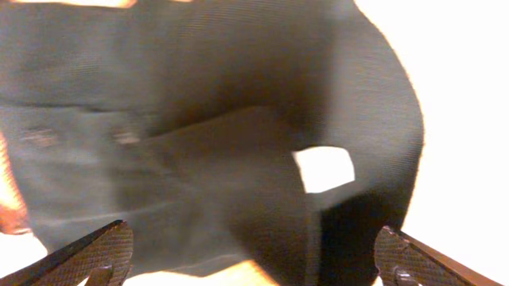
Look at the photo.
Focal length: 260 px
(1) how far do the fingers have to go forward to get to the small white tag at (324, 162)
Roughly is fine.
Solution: Only counting the approach direction, the small white tag at (324, 162) is forward of the fingertip plane by 7 centimetres.
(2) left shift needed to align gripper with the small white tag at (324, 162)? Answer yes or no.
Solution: no
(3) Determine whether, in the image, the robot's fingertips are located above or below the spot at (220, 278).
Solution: The robot's fingertips appear above the spot at (220, 278) in the image.
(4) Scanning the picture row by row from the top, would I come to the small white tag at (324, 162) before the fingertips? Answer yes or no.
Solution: Yes.
